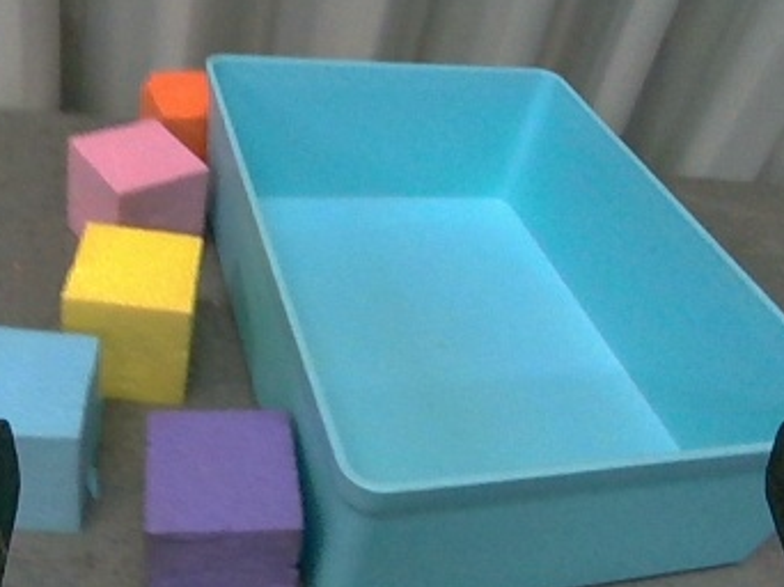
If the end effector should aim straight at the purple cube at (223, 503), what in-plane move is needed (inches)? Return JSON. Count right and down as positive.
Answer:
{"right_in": -1.4, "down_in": 7.2}
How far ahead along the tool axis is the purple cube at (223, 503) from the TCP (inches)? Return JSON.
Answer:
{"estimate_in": 6.6}
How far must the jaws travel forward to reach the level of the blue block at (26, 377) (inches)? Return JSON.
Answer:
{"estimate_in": 8.6}
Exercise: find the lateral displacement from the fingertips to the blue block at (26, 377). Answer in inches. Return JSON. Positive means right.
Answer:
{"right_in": -4.7}
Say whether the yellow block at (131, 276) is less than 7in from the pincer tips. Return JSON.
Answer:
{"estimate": false}
